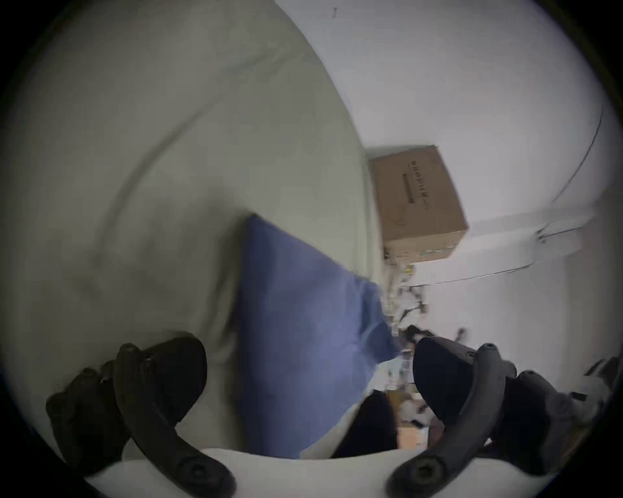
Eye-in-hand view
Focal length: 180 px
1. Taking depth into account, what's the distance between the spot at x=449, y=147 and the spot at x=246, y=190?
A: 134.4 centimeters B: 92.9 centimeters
A
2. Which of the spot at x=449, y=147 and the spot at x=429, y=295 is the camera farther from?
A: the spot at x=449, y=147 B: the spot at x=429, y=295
B
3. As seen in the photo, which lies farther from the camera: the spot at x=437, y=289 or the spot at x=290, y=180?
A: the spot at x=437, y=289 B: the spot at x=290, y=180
A
